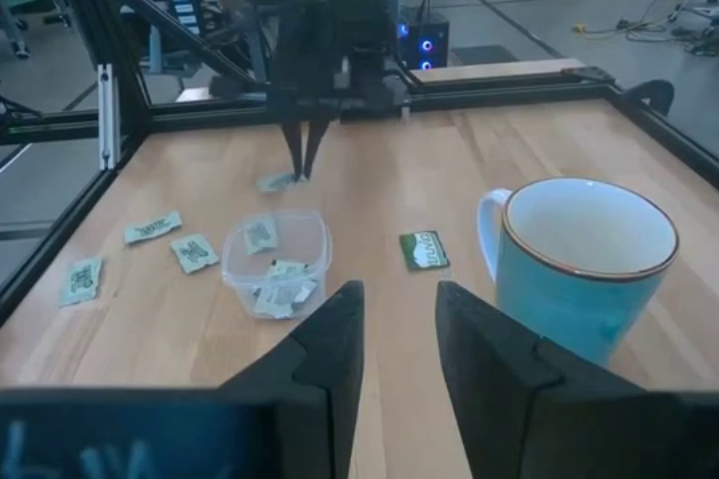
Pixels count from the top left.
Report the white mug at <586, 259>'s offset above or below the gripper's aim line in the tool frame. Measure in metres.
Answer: The gripper's vertical error to the white mug at <586, 259>, expressed in its own frame, is 0.034 m down.
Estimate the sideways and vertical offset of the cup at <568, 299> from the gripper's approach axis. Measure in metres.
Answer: The in-plane displacement from the gripper axis to the cup at <568, 299> amounts to 0.102 m to the right and 0.057 m down.
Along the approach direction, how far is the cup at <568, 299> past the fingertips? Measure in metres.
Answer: About 0.111 m, forward only.
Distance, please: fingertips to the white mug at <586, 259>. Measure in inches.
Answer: About 6.3 in straight-line.
